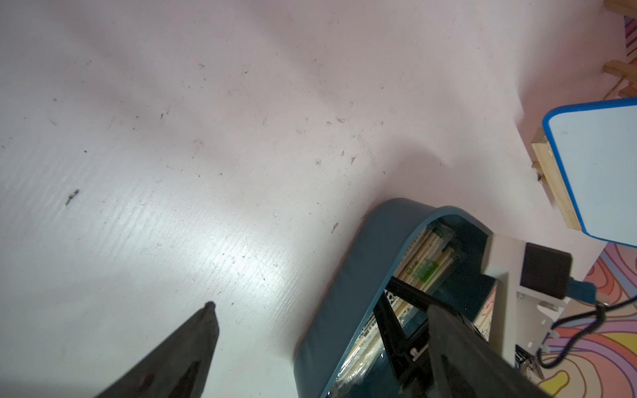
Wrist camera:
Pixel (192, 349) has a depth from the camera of 84 millimetres.
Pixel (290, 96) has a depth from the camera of 164 millimetres.
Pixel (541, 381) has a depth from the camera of 577 millimetres.
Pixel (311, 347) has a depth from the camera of 213 millimetres.
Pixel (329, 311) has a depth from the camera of 210 millimetres.
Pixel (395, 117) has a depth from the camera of 206 millimetres.
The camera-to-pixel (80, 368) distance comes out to 160 millimetres.
